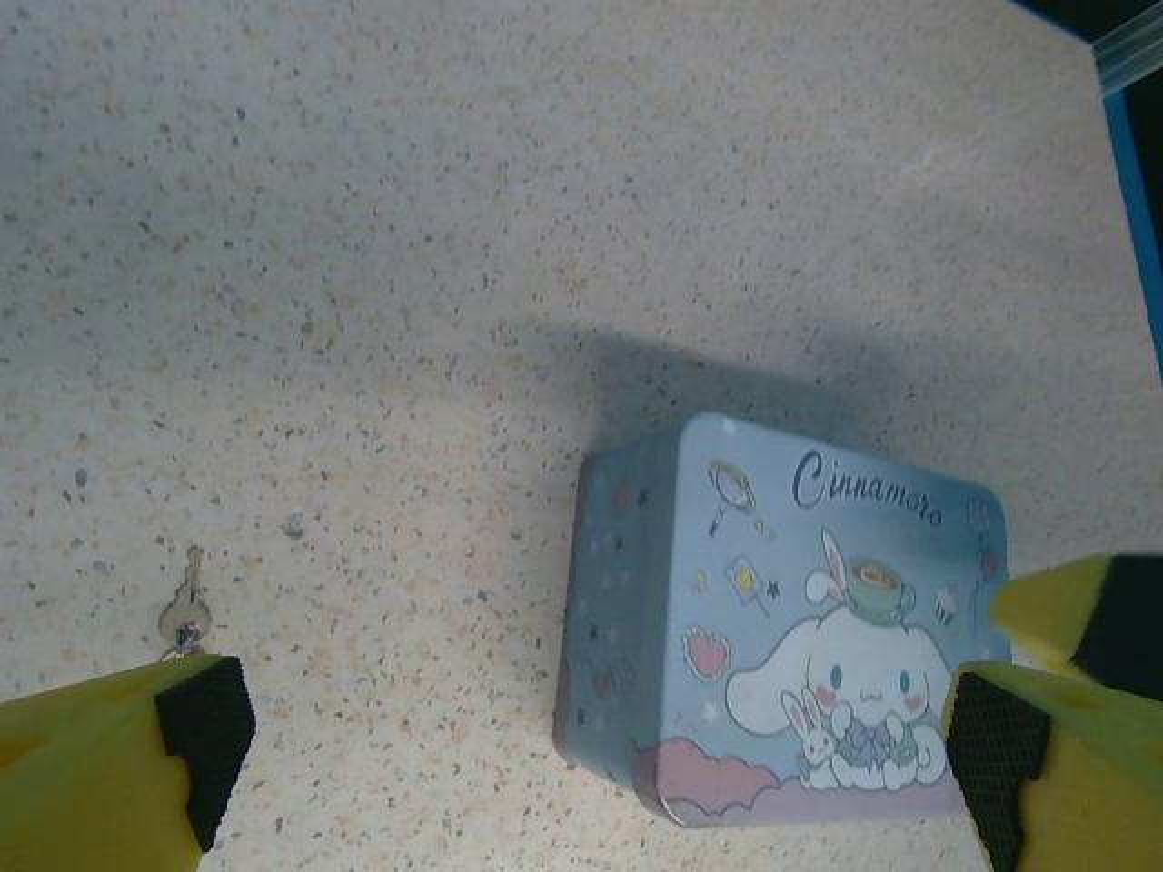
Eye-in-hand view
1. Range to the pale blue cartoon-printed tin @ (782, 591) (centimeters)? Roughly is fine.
24 centimeters, roughly.
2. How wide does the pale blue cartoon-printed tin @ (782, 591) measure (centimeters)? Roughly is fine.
Around 13 centimeters across.
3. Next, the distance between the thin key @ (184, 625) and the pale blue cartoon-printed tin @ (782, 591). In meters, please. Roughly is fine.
I'd say 0.19 meters.
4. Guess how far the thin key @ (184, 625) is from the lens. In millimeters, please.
Close to 220 millimeters.
